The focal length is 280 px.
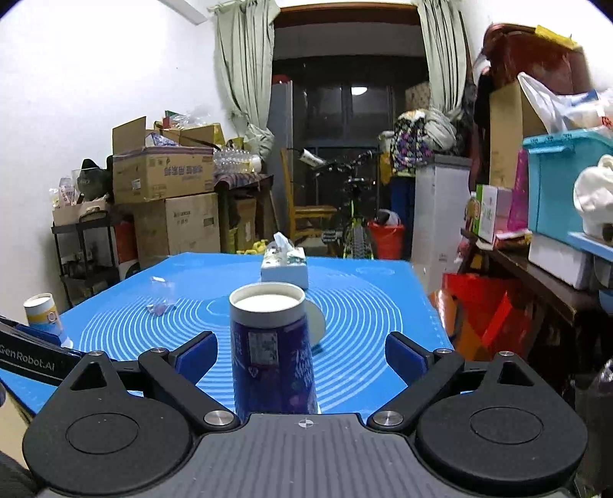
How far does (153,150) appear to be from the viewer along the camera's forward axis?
993 mm

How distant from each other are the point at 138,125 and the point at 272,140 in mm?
1247

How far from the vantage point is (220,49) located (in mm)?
2018

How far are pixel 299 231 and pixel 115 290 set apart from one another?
208.3 cm

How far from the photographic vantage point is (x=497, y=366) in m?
0.072

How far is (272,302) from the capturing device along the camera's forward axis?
0.656 ft

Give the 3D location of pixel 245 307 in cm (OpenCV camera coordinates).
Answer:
(-4.0, 2.5, 19.0)

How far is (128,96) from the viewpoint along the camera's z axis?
1.362 m

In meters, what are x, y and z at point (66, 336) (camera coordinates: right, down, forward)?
(-0.356, 0.099, 0.308)

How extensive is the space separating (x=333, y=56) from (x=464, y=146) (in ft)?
6.809

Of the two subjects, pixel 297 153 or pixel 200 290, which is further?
pixel 297 153

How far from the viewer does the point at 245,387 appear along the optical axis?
0.656 ft

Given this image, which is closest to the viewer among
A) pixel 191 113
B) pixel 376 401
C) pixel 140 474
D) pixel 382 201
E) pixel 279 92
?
pixel 140 474

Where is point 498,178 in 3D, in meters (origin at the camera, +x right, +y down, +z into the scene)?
(0.779, -0.368, 0.921)

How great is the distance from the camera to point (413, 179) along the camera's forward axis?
2024mm

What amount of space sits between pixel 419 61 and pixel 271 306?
11.979 feet

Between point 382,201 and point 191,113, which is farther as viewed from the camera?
point 382,201

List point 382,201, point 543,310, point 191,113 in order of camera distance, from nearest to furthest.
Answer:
point 543,310 < point 191,113 < point 382,201

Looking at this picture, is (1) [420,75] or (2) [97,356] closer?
(2) [97,356]

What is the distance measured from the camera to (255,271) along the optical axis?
678 mm

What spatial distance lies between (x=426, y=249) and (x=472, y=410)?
1717 millimetres

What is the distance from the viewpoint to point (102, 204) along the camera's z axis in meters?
1.059

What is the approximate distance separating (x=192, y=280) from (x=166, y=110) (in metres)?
1.860
